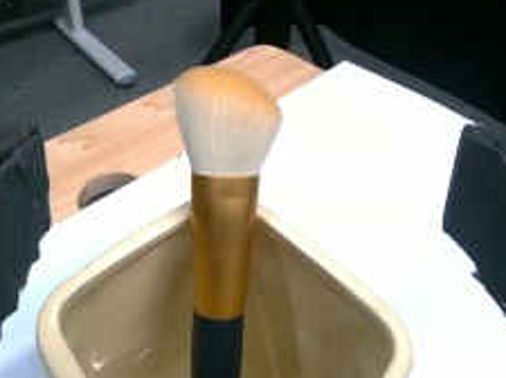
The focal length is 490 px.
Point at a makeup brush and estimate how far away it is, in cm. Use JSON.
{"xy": [223, 212], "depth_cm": 14.8}
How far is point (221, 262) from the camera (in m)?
0.150
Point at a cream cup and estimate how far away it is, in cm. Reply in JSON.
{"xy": [365, 325], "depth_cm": 14.0}
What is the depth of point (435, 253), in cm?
28.6
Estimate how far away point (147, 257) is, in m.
0.158
